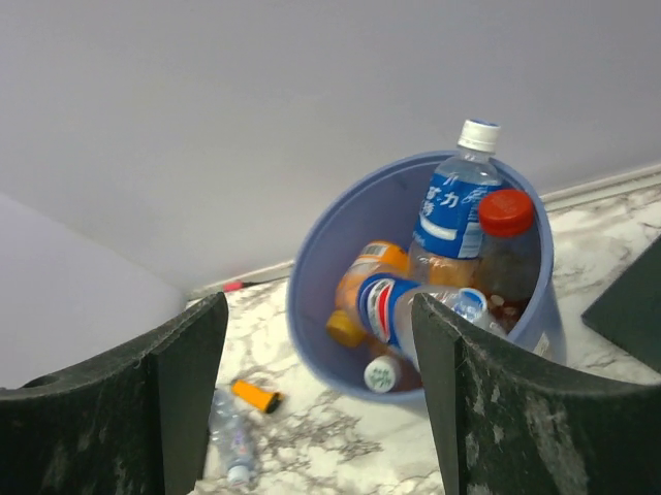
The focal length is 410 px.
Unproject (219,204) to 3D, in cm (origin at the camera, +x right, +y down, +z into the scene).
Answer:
(-21.0, -8.4, 74.4)

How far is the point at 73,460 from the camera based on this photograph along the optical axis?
2.49 inches

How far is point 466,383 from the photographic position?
3.47 inches

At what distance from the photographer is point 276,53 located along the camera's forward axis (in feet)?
1.600

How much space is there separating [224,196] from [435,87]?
0.406 meters

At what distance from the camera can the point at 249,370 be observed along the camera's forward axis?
2.519ft

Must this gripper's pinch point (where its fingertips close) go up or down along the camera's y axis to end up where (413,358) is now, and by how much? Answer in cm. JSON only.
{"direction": "down", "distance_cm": 5.1}

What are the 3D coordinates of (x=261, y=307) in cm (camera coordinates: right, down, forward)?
(-14.9, 11.9, 84.3)

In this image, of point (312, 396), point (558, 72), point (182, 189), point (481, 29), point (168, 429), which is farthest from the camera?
point (182, 189)

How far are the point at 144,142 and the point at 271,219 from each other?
0.822 feet

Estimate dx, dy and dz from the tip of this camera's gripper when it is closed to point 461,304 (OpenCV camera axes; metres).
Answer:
(0.095, 0.018, 0.133)

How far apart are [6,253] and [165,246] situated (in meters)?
0.279

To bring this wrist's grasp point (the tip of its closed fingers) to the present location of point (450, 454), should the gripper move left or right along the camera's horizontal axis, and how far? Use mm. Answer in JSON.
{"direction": "right", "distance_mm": 35}

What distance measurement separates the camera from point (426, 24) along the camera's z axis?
440 millimetres

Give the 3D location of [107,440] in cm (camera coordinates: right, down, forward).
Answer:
(-4.0, 3.4, 7.1)

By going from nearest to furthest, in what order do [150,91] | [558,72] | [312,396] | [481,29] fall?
[481,29]
[558,72]
[150,91]
[312,396]

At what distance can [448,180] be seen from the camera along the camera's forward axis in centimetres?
33.4

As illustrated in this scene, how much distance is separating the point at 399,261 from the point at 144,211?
0.567 meters

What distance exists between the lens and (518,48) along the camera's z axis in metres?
0.451

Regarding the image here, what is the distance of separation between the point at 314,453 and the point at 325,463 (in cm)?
2.6

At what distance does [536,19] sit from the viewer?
0.423 m

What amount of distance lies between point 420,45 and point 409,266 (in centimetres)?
26.2

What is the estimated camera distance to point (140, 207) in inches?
30.56

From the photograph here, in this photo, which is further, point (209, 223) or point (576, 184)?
point (209, 223)

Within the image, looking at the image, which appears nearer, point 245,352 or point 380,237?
point 380,237

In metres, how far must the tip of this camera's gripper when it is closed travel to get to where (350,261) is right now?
0.316

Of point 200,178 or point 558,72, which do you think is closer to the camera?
point 558,72
